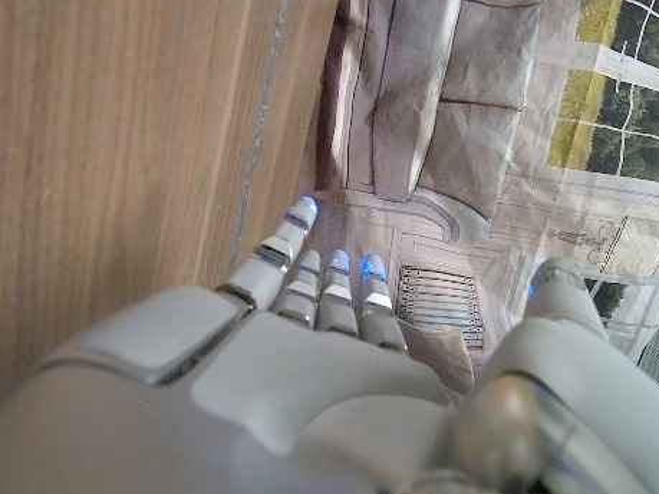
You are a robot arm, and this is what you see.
Q: Is point [629, 272] nearer to the point the photo was taken from than point [177, 102]? Yes or no?
A: no
Q: How far does the camera sit from point [576, 158]? Round it.
A: around 52 centimetres
Q: Please report the distance between the lens and point [626, 131]. Round it.
A: around 50 centimetres
Q: How far off is point [576, 158] from point [286, 207]? Round it.
A: around 53 centimetres
Q: For this image, determine the depth of point [639, 220]. Round it.
A: around 51 centimetres
Q: What depth would a depth sensor at the camera report for point [450, 263]? Round it.
A: around 61 centimetres
Q: Not the pixel distance, the real one: how far is point [177, 102] from point [629, 272]? Round it.
A: around 77 centimetres
